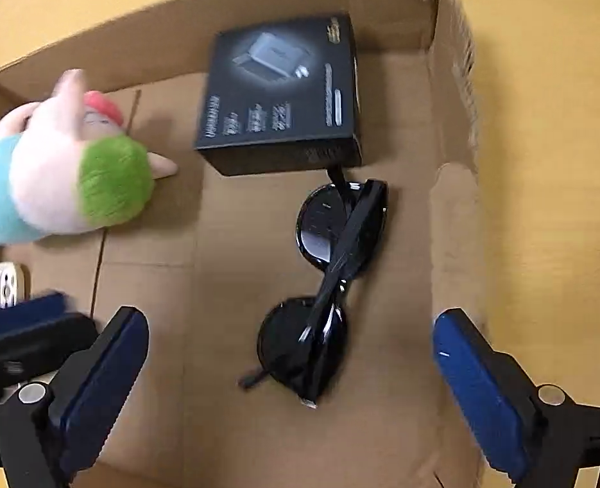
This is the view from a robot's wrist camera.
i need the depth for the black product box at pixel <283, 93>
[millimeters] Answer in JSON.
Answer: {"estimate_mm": 238}
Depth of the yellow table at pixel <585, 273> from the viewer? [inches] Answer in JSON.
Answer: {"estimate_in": 8.0}
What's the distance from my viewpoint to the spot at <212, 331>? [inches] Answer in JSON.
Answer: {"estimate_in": 10.4}
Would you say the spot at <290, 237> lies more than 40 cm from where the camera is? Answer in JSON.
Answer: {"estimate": false}
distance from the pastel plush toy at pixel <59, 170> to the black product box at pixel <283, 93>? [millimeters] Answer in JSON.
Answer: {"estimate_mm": 160}
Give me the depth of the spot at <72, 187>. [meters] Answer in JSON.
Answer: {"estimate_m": 0.231}
